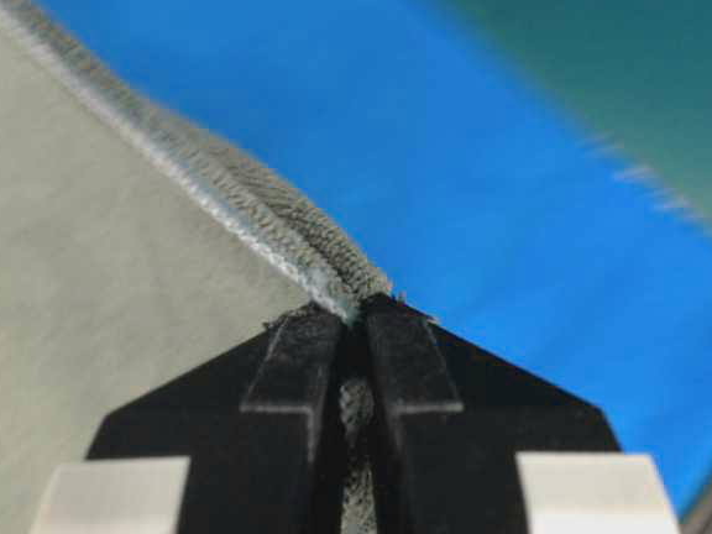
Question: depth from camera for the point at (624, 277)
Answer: Approximately 46.1cm.

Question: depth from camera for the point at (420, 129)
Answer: Approximately 46.5cm.

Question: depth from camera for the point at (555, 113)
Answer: Approximately 47.8cm.

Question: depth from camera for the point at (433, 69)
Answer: Approximately 47.9cm.

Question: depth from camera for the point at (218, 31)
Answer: Approximately 45.6cm.

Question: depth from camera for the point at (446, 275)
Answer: Approximately 45.0cm.

